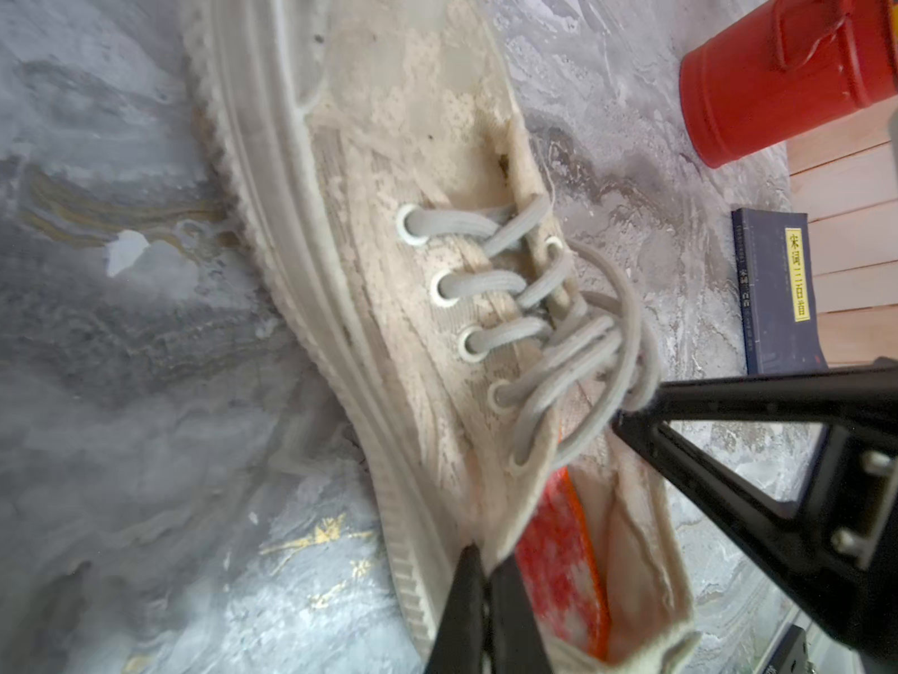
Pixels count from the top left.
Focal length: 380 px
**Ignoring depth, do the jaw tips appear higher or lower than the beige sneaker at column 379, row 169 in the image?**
lower

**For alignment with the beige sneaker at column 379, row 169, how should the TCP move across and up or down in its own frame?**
left 2.8 cm, up 8.2 cm

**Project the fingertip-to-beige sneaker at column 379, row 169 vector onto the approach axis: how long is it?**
4.6 cm

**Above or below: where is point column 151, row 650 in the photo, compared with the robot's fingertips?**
below

